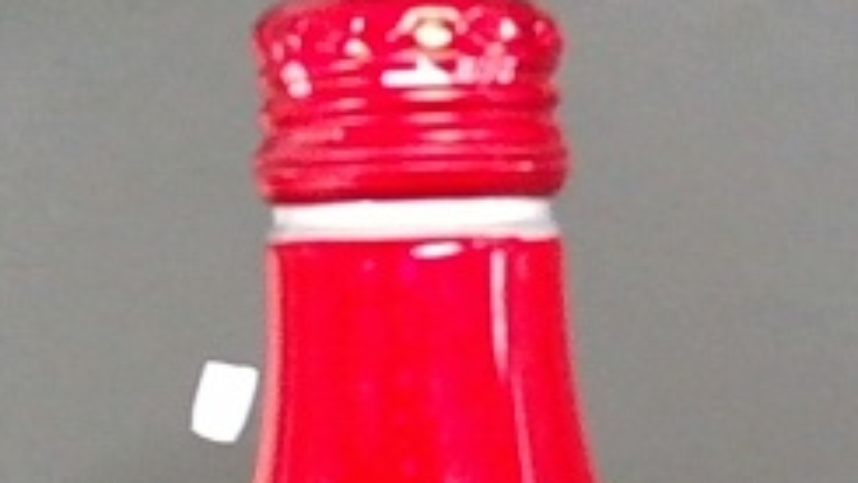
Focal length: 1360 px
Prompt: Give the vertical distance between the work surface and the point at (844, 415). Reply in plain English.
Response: Its height is 0.0 centimetres.

